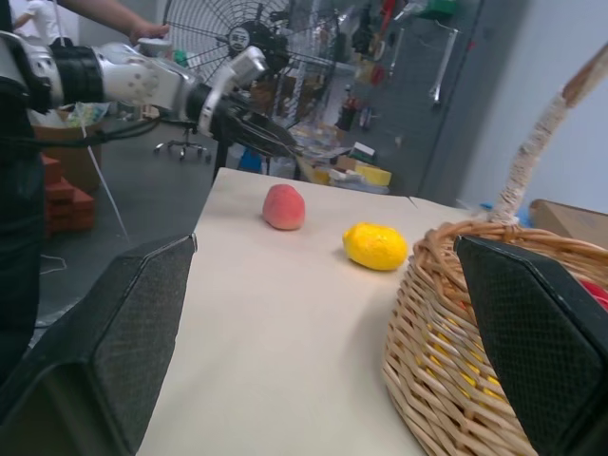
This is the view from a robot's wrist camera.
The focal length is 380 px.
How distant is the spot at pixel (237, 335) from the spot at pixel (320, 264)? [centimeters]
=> 16.8 centimeters
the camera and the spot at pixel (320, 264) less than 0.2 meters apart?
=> no
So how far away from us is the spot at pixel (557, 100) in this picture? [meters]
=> 0.260 meters
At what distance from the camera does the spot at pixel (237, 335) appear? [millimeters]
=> 281 millimeters
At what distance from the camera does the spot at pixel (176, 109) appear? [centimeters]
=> 43.1 centimeters
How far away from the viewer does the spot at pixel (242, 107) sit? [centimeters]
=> 44.7 centimeters
